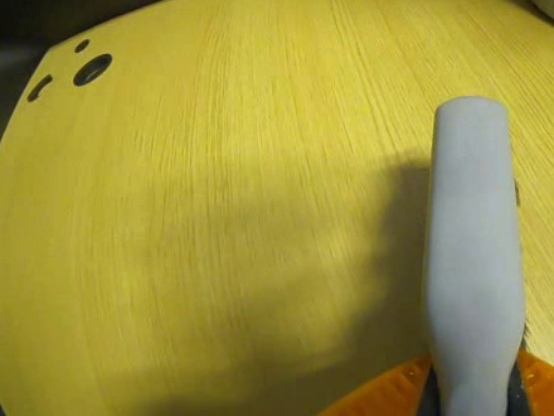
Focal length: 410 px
Question: What's nearer the camera in this picture, point [288, 337] or the broom at [472, 242]? Reply in plain English.
Answer: The broom at [472, 242] is nearer.

Question: Distance of point [330, 187] from camera < 40 centimeters? True or false?
Answer: true

Question: Say whether point [145, 80] is located less than 19 centimeters from the camera that shot this. True or false?
Answer: false

